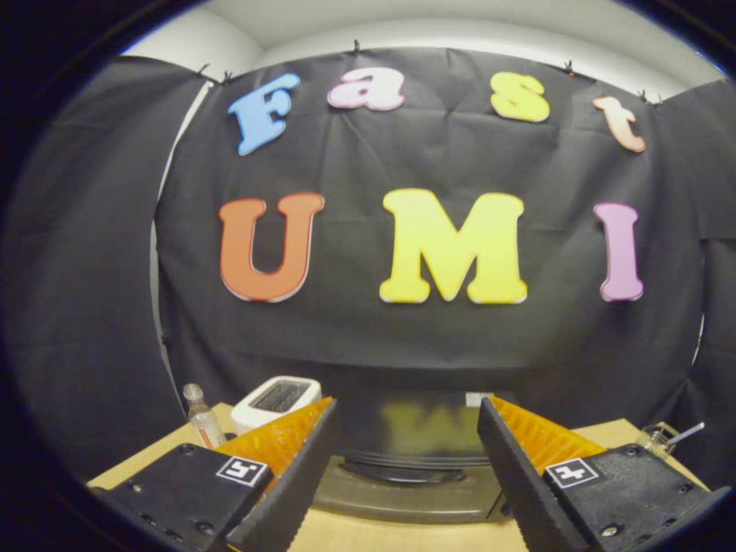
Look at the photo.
Work out how far point x=379, y=373 is from the camera's viewpoint. (Unit: m) Answer: Point x=379, y=373 sits about 0.621 meters away.
Order point x=221, y=271 and point x=517, y=183 by distance to the camera: which is closest? Answer: Point x=517, y=183 sits closer.
What's the distance between point x=379, y=373 and point x=614, y=145 (m)? Answer: It comes to 1.043 meters.
